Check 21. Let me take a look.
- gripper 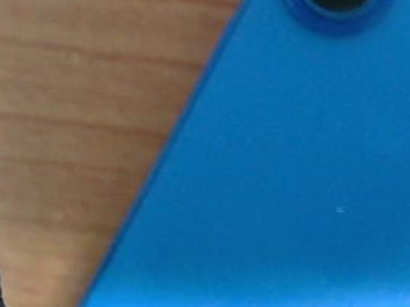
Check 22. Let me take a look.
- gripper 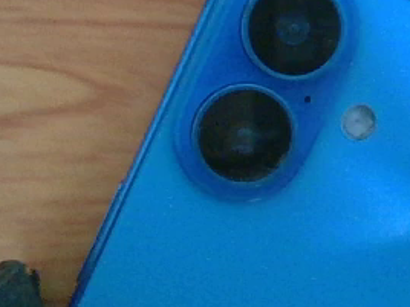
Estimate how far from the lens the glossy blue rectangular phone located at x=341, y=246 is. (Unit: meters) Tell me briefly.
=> Estimated at 0.100 m.
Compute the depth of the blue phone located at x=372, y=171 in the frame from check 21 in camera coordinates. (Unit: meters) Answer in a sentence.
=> Its depth is about 0.111 m.
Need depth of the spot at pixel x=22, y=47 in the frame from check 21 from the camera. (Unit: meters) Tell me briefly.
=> 0.120 m from the camera.
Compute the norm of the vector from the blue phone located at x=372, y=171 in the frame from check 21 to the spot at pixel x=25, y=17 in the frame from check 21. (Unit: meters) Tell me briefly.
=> Approximately 0.073 m.
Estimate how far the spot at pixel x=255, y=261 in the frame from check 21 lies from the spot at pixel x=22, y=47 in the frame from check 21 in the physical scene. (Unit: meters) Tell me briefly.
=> About 0.061 m apart.
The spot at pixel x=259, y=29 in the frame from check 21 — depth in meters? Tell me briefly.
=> 0.108 m.
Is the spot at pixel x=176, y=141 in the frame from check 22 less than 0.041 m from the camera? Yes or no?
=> no
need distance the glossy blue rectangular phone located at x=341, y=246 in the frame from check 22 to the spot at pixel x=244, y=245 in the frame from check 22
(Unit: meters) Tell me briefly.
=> Best guess: 0.016 m.
